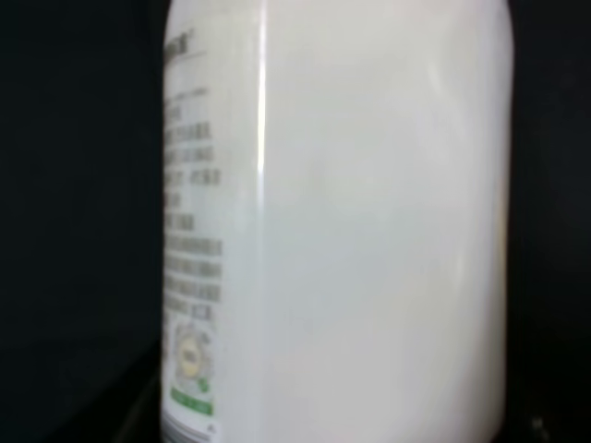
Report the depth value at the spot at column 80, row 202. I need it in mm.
The depth is 227 mm.
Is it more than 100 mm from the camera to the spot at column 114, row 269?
Yes
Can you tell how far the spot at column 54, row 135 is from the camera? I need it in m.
I'd say 0.23 m.
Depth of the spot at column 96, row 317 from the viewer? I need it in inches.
The camera is 9 in from the spot at column 96, row 317.
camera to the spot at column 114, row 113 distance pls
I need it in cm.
Somewhere near 23 cm.
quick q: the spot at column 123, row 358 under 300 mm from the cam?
Yes
